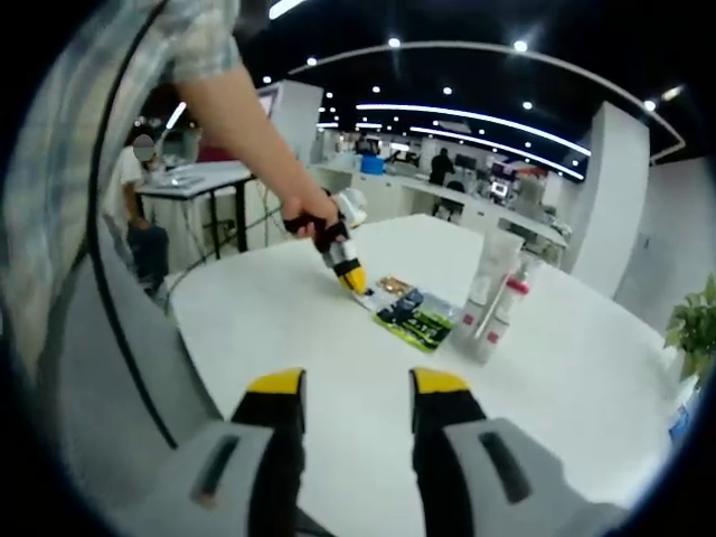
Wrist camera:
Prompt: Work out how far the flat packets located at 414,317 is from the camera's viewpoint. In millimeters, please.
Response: 385 millimeters

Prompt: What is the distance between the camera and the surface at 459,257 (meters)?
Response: 0.678 meters

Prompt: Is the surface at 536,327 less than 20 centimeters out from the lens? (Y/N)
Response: N

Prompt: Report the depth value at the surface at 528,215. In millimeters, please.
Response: 2686 millimeters

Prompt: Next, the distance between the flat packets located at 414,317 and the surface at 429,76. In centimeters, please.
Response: 440.9 centimeters

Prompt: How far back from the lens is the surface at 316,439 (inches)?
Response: 7.2 inches

